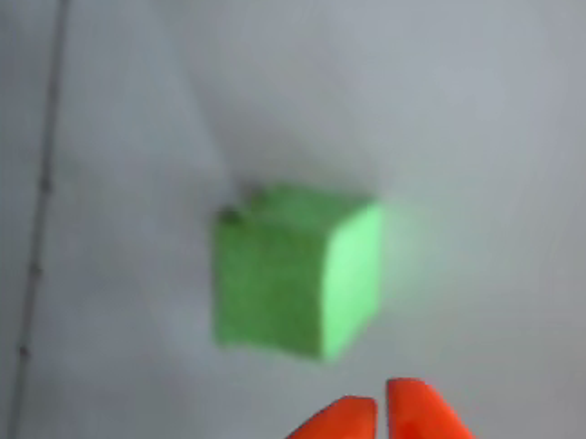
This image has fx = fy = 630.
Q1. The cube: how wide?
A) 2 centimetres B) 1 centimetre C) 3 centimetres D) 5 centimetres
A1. D) 5 centimetres

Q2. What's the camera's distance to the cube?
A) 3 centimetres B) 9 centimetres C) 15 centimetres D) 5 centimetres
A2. C) 15 centimetres

